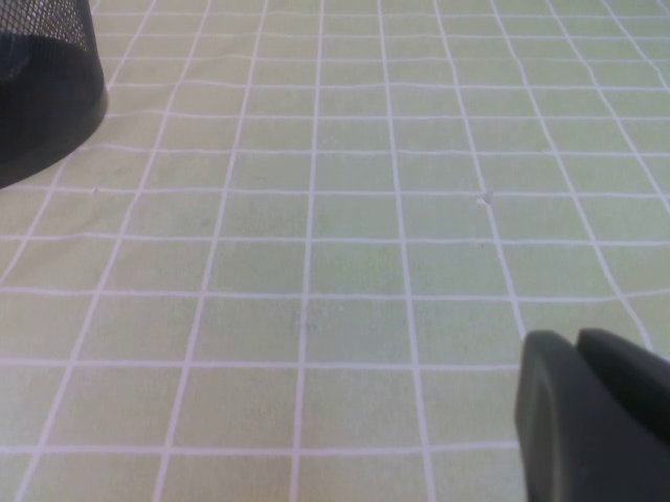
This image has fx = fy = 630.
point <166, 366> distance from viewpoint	12.3 inches
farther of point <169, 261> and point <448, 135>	point <448, 135>
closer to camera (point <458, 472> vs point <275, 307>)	point <458, 472>
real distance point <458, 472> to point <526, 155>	10.5 inches
